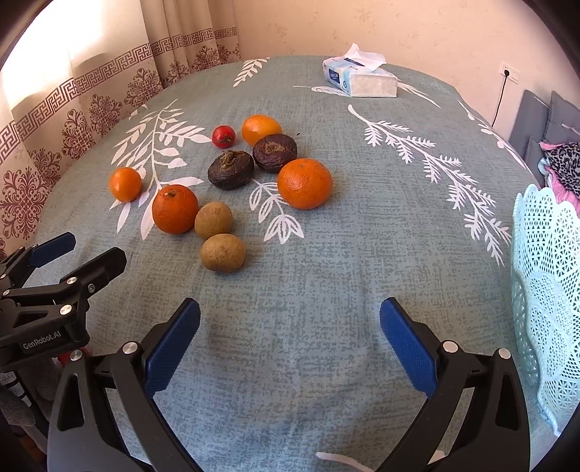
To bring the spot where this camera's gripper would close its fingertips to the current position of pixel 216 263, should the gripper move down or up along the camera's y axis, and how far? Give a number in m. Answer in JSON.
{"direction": "up", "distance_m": 0.022}

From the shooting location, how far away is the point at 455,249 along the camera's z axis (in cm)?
13.3

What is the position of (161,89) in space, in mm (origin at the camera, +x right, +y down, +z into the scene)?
(-383, -452, 487)

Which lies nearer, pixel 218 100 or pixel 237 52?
pixel 218 100

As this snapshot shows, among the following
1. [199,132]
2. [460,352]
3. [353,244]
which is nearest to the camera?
[460,352]

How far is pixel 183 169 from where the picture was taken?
0.215 m

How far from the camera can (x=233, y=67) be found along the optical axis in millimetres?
434

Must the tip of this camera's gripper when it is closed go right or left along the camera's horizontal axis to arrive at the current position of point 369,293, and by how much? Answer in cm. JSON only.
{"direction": "right", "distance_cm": 4.7}

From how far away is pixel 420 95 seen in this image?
12.38 inches

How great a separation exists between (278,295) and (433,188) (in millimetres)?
166

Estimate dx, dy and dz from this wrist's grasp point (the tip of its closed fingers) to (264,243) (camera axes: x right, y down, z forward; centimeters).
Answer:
(-1.7, -3.3, 2.2)

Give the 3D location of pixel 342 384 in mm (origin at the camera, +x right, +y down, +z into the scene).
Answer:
(28, 74, 93)

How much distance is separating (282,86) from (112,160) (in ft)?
1.033

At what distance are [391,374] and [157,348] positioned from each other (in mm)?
111

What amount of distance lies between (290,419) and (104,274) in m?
0.132

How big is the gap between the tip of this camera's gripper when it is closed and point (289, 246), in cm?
3.7

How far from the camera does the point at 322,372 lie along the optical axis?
99 millimetres

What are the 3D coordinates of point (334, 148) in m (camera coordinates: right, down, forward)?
(0.047, -0.091, 0.210)

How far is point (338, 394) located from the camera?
9.0 centimetres

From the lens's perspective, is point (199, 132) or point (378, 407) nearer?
point (378, 407)

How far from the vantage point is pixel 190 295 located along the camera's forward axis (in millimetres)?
129

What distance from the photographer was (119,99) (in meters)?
0.394

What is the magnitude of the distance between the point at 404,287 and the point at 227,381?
0.116 metres

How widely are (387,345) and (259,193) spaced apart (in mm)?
145

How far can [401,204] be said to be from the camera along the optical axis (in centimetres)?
16.3

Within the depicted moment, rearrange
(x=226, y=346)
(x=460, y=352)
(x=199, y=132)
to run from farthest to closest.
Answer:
(x=199, y=132) → (x=226, y=346) → (x=460, y=352)

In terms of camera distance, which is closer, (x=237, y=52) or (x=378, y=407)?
(x=378, y=407)
